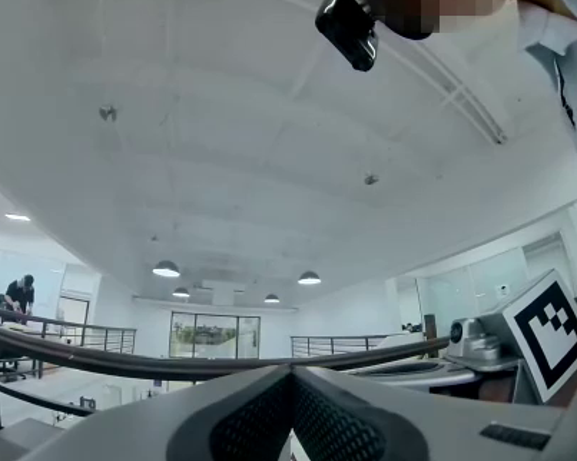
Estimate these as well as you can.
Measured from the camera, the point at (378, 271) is 458 centimeters away.
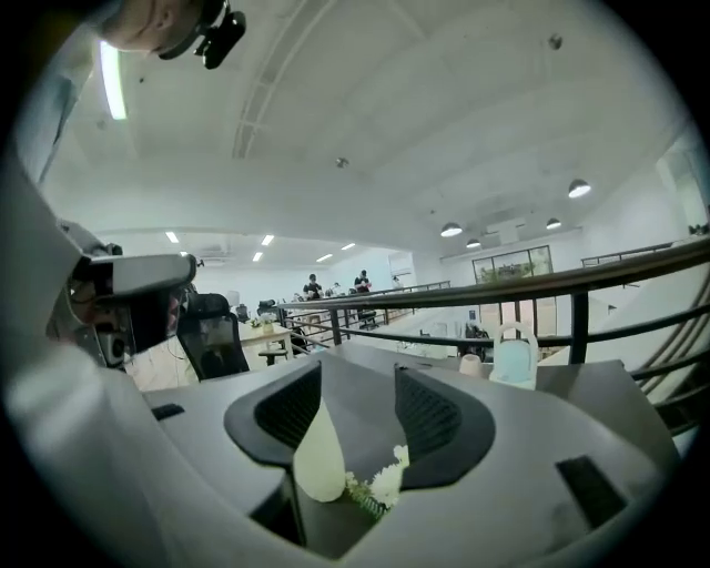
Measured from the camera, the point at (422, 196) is 436 centimeters away.
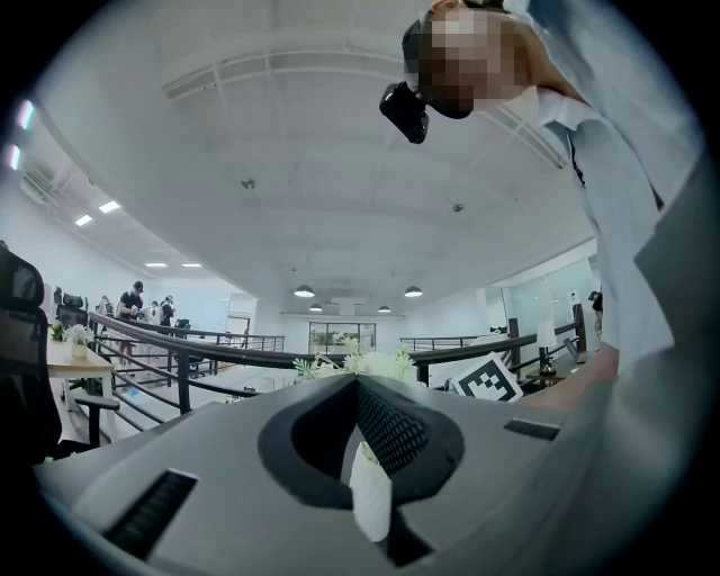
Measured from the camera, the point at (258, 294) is 472 centimeters away.
